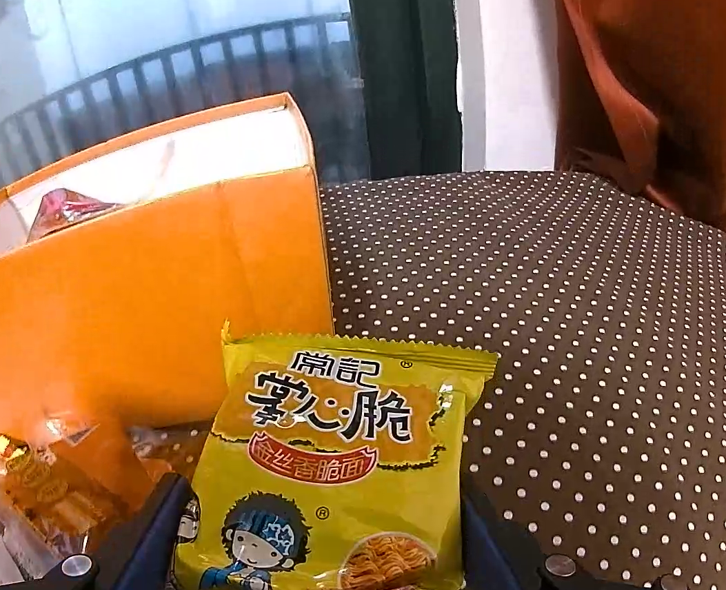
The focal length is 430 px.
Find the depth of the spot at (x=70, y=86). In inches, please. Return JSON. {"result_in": 59.0}
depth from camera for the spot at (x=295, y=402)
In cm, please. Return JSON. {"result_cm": 10.9}
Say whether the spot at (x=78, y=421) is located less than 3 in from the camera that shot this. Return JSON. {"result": false}
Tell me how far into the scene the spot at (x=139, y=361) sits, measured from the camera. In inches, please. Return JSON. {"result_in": 6.5}
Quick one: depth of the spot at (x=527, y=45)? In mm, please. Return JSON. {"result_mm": 411}
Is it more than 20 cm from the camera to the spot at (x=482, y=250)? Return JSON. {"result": true}
